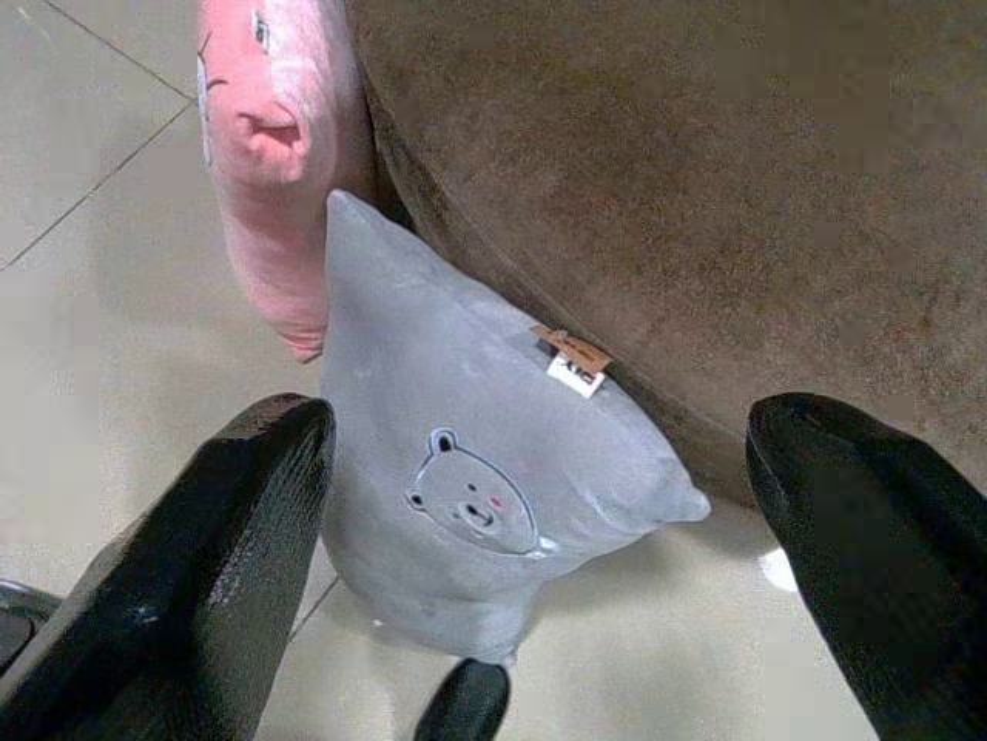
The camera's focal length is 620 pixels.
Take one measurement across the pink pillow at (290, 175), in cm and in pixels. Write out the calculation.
Actual span ≈ 12.4 cm
Edges: (214, 185), (374, 166)
Span in the image = √((374 − 214)² + (185 − 166)²) = 161 px
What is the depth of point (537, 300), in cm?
36.4
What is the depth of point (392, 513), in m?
0.399
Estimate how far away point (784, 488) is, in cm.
9.2
